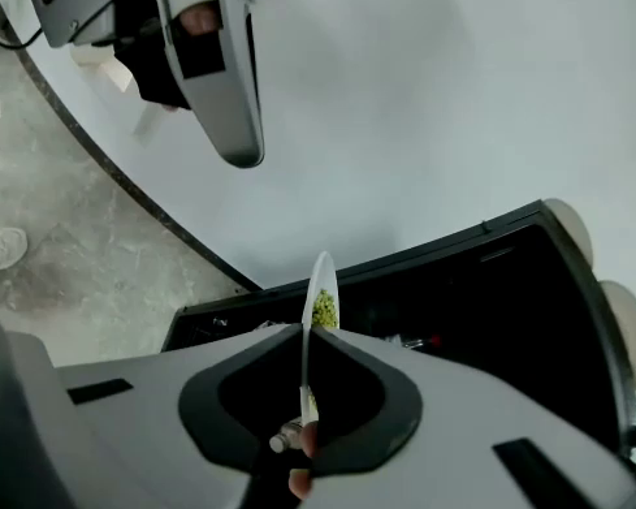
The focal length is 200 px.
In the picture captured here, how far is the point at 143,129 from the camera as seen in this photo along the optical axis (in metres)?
0.385

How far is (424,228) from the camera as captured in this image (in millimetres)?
625

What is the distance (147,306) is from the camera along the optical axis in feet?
1.868

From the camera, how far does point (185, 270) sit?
739mm

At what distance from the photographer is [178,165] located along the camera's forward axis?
484mm

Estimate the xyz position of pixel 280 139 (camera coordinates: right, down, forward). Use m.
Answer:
(-0.093, -0.284, 0.433)

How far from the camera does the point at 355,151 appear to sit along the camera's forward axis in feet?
1.469

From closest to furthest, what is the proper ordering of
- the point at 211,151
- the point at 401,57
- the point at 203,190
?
the point at 401,57
the point at 211,151
the point at 203,190

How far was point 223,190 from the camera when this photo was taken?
555 millimetres

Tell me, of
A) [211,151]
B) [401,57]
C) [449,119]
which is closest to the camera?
[401,57]

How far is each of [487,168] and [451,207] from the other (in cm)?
15.9

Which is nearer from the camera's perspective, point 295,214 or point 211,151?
point 211,151

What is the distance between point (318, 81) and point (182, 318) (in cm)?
81.6

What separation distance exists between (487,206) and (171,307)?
46.74 inches

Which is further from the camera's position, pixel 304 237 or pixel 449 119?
pixel 304 237

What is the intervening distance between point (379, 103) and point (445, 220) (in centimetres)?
43.5

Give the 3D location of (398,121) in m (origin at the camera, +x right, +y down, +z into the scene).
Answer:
(0.193, -0.304, 0.381)

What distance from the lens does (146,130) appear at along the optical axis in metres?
0.389

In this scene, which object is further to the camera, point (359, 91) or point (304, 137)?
point (304, 137)

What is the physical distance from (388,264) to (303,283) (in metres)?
0.164

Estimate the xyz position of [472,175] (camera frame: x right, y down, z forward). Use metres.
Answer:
(0.448, -0.214, 0.455)

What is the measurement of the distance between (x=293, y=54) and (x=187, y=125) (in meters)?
0.327

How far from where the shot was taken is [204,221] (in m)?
0.666
